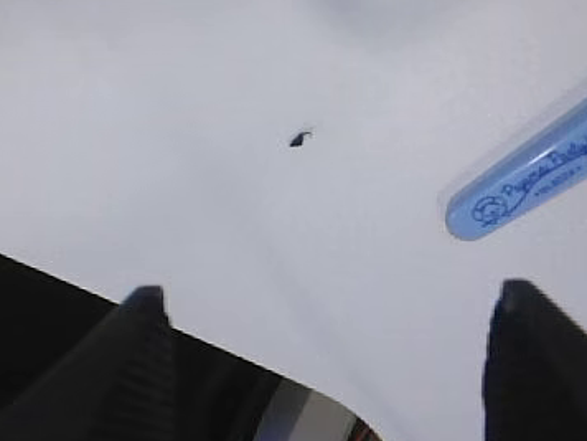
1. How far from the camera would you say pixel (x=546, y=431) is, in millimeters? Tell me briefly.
From where the picture was taken, pixel (x=546, y=431) is about 95 millimeters away.
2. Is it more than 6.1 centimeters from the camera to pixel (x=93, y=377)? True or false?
true
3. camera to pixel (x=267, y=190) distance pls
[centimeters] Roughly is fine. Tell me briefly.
Looking through the camera, pixel (x=267, y=190) is about 27 centimeters away.
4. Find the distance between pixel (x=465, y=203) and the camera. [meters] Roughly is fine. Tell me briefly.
The z-distance from the camera to pixel (x=465, y=203) is 0.24 meters.
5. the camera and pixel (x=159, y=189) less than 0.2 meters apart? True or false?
false
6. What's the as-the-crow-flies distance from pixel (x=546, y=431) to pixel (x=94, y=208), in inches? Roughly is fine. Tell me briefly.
A straight line from pixel (x=546, y=431) to pixel (x=94, y=208) would be 9 inches long.
